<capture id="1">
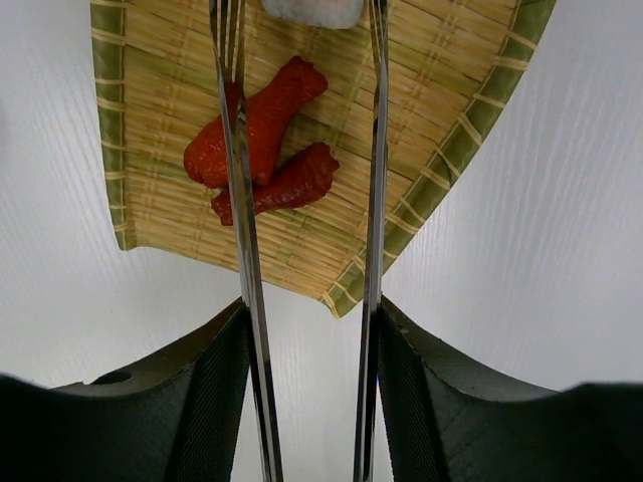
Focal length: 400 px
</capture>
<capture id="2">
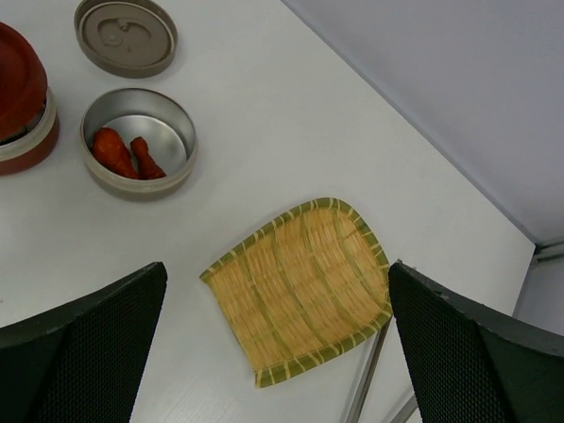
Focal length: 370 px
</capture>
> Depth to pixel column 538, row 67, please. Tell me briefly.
It's about 46.1 cm away.
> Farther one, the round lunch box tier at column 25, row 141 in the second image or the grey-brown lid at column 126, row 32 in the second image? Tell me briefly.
The farther one is the grey-brown lid.
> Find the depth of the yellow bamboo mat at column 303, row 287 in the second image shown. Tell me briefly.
Its depth is about 42.7 cm.
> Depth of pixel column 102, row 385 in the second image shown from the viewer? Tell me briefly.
I'd say 9.5 cm.
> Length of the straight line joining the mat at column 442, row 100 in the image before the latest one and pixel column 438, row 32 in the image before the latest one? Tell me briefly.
It's about 2.8 cm.
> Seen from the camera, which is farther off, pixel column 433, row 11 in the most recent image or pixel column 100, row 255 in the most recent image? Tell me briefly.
Pixel column 433, row 11 in the most recent image is further.
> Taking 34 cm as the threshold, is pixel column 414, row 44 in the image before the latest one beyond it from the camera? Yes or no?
No
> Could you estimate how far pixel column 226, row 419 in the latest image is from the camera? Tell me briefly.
Depth: 35.7 cm.
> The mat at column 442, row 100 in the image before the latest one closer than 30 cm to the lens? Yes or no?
Yes
